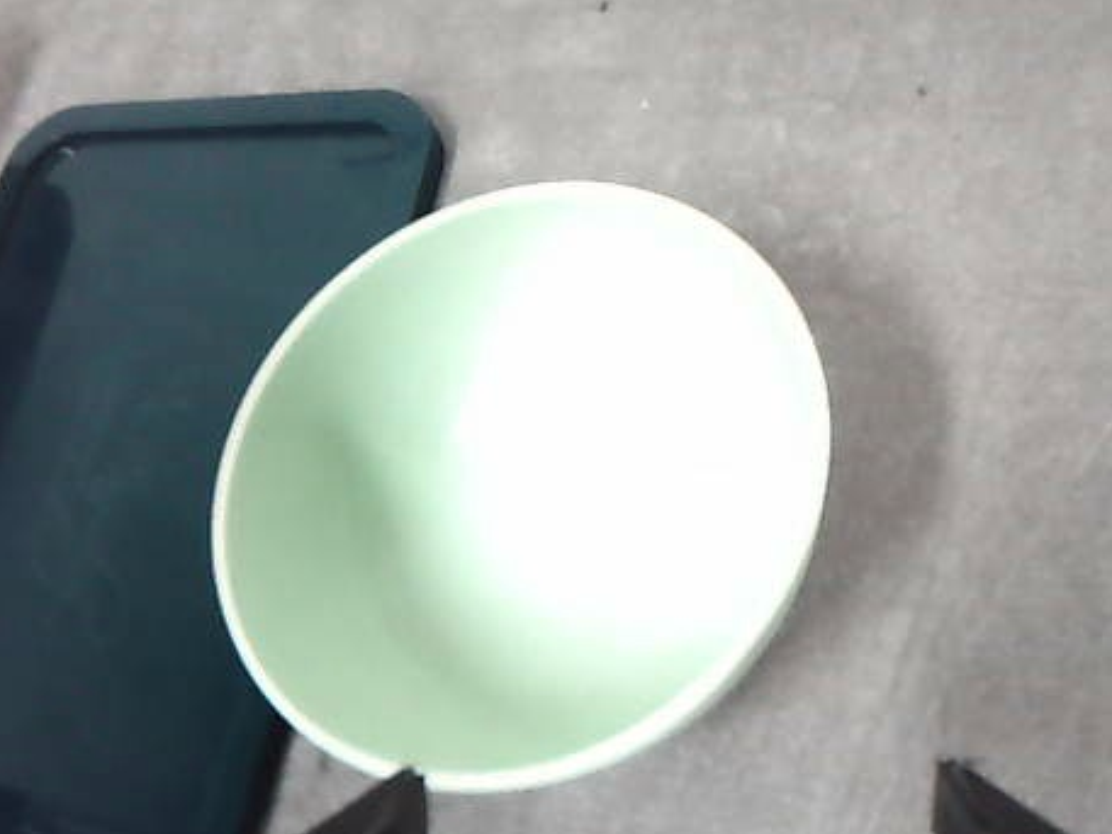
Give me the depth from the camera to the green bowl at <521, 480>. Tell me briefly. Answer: The depth of the green bowl at <521, 480> is 11.6 inches.
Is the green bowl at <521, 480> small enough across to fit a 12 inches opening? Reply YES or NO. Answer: YES
